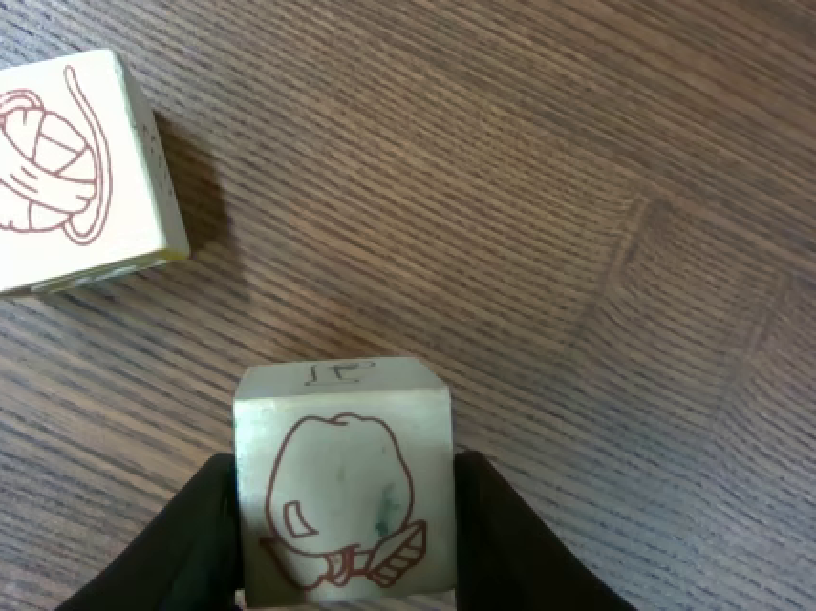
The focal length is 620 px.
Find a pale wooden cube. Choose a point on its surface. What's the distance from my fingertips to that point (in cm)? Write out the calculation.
Where the fingertips would meet: at (344, 488), depth ≈ 9.5 cm
Pale wooden cube: at (343, 421), depth ≈ 8.5 cm
Ahead = object depth − fingertip depth = 8.5 − 9.5 = -1.0 cm
Right of the fingertips ≈ 0.0 cm
Down from the fingertips ≈ -1.3 cm
Distance = √(ahead² + right² + down²) = √((-1.0)² + 0.0² + (-1.3)²) = 1.6 cm
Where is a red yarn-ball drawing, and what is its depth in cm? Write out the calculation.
Location: (37, 172)
Opposite edges: (5, 92), (65, 233)
Span in the image = √((65 − 5)² + (233 − 92)²) = 153 px
Actual span ≈ 2.1 cm
Distance from the camera = focal length × actual span / span in the image = 620 × 2.1 / 153 = 8.5 cm
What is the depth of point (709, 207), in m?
0.134
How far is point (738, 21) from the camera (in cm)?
13.5
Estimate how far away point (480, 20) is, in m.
0.128
